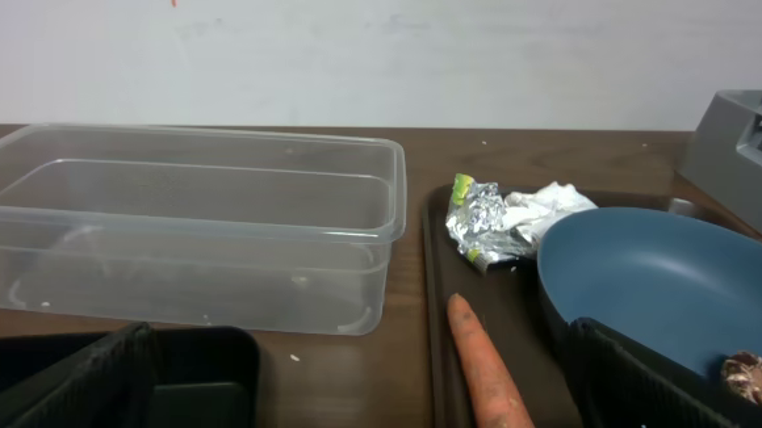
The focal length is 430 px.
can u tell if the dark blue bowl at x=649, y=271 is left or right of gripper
For the dark blue bowl at x=649, y=271, it's right.
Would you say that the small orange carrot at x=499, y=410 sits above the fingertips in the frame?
No.
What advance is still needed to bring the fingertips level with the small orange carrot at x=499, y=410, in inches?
3.3 in more.
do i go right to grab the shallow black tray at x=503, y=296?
Yes
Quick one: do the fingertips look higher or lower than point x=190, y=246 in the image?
The fingertips are lower in the image.
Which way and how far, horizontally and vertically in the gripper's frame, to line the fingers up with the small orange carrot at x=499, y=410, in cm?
Move the gripper 7.5 cm to the right and 13.5 cm down.
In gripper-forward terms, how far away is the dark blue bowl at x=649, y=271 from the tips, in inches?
8.5 in.
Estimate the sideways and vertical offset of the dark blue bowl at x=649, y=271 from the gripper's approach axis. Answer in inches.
The sideways and vertical offset from the gripper's axis to the dark blue bowl at x=649, y=271 is 9.4 in to the right and 5.6 in down.
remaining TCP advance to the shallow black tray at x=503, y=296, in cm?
About 19.5 cm.
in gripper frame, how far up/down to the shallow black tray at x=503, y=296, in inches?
In the tool frame, the vertical correction needed to align with the shallow black tray at x=503, y=296 is 5.9 in down.
